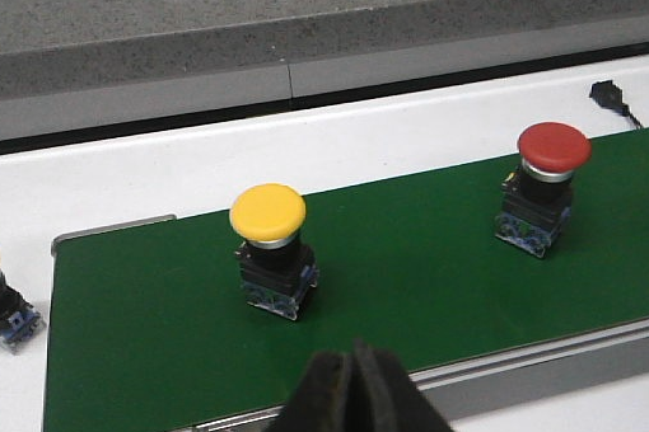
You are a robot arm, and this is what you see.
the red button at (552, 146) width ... 38 mm.
